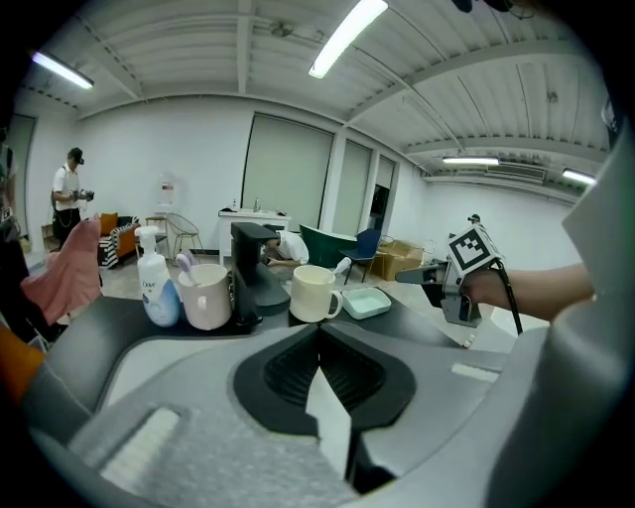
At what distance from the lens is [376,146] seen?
288.1 cm

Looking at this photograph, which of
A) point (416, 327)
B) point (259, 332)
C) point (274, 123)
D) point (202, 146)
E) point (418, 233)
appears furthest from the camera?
point (418, 233)

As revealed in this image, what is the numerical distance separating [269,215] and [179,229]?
153.2 centimetres

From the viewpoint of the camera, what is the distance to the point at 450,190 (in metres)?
3.160

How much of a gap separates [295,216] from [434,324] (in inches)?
108.91

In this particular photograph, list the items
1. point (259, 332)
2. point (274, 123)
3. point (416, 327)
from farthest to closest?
point (274, 123) > point (416, 327) > point (259, 332)

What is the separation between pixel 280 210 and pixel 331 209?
105.3 cm

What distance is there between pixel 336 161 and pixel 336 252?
71.43 inches

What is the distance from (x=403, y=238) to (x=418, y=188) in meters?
1.593

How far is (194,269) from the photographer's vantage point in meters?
0.222

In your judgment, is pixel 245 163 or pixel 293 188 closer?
pixel 245 163

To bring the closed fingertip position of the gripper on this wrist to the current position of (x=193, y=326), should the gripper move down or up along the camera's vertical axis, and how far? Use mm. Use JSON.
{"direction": "down", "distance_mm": 83}

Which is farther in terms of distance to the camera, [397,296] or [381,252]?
[381,252]

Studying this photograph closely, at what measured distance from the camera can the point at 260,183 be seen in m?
2.395

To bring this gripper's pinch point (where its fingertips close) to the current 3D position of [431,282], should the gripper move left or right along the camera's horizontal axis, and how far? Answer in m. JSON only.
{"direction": "right", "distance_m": 0.207}

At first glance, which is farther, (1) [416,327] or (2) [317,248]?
(2) [317,248]

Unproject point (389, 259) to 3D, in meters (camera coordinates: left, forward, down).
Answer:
(-1.210, 2.338, 0.139)

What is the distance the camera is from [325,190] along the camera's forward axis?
2.884 meters

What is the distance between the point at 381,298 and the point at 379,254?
2.137 metres

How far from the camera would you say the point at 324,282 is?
10.93 inches

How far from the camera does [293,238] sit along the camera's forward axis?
1.647 m

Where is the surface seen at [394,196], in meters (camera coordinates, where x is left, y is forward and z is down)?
(-2.005, 3.481, -1.402)

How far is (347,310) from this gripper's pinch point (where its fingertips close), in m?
0.242

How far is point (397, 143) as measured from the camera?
2803mm

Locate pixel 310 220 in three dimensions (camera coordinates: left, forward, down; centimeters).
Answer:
(13.4, 299.8, -62.0)

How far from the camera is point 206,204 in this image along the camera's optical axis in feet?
6.700

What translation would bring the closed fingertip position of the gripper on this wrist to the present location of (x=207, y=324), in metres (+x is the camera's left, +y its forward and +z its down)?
(0.183, 0.086, 0.066)
